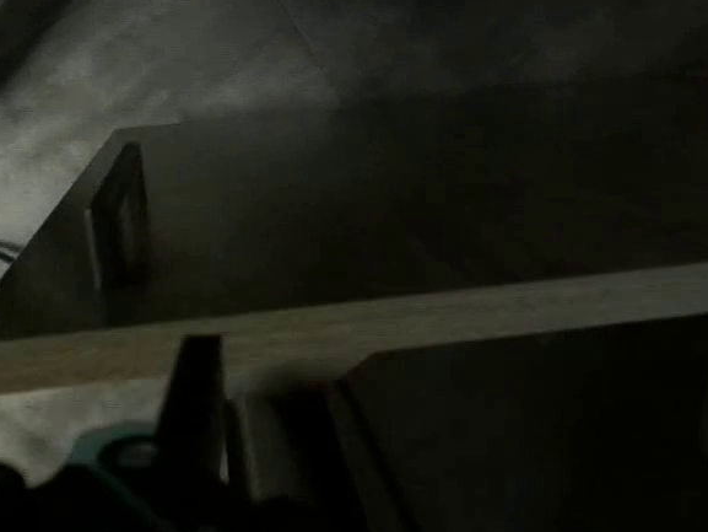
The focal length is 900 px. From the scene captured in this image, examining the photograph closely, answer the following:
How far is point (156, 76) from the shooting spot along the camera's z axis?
104.5 centimetres

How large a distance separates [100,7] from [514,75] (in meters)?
0.502

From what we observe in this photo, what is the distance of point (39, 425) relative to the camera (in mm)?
1148

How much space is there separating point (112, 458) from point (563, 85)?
1.095 meters

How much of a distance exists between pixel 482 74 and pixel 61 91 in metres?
0.505

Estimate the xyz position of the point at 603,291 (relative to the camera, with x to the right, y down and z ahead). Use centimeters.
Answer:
(8.2, 0.9, 30.3)

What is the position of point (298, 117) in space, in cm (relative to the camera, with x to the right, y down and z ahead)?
(-6.6, -17.4, 105.4)

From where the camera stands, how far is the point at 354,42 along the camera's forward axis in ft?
3.532

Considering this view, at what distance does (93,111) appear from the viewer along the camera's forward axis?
3.421ft

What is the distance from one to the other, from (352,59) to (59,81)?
34.6cm

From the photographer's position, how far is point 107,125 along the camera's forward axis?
3.446ft

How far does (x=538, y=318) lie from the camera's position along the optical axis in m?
0.301

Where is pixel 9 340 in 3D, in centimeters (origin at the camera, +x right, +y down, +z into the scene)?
(-10.8, 2.3, 27.5)

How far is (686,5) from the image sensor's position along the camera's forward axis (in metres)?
1.140

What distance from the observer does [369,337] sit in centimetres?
29.2

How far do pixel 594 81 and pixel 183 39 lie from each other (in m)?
0.505

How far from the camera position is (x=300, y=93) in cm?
108.2
